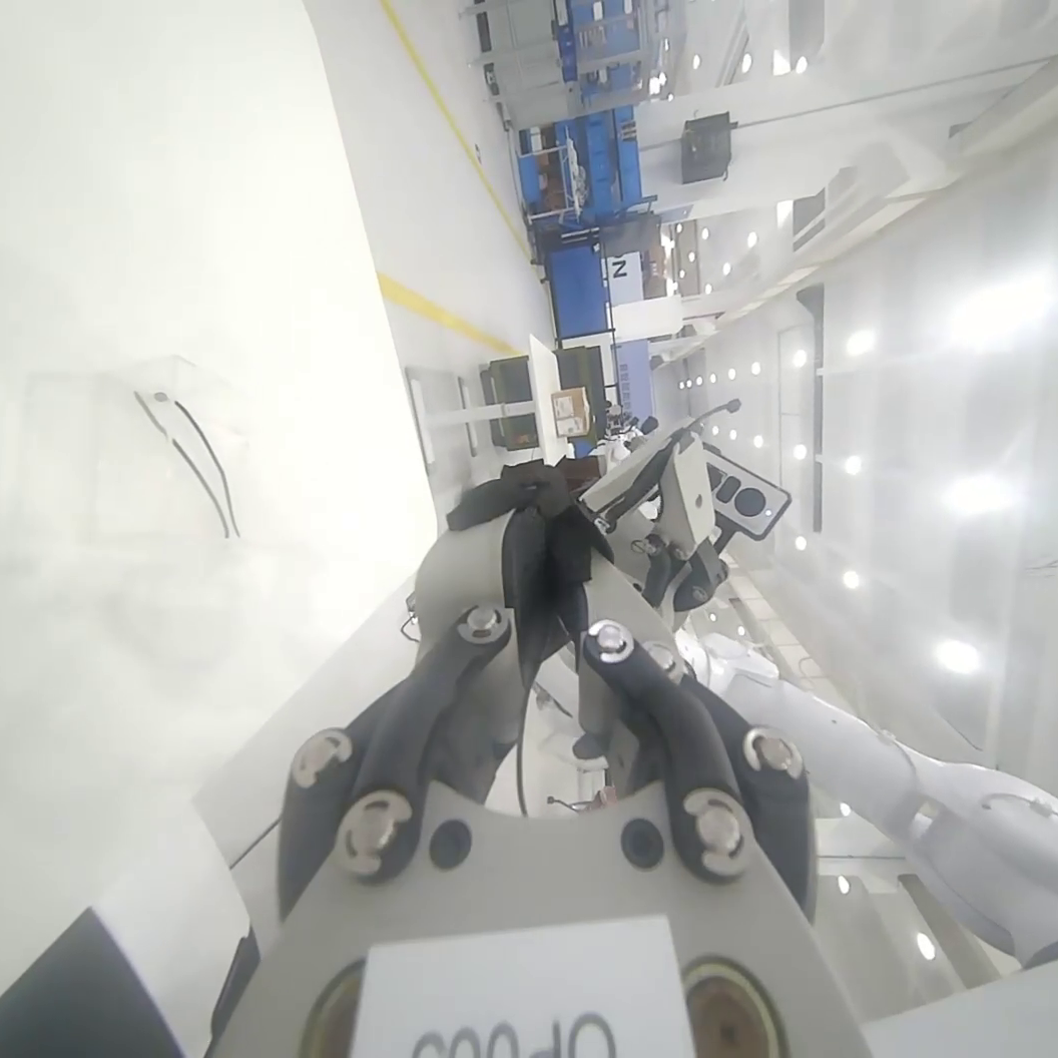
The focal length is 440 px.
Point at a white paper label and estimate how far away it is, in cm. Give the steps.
Location: (594, 990)
Edges: (363, 987), (681, 987)
Size in the image = 681 - 363 = 318 px
Physical size ≈ 3.3 cm
Distance from the camera = focal length × physical size / size in the image = 440 × 3.3 / 318 = 4.6 cm
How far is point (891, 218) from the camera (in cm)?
449.9
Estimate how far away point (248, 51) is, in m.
0.36
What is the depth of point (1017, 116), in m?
3.40
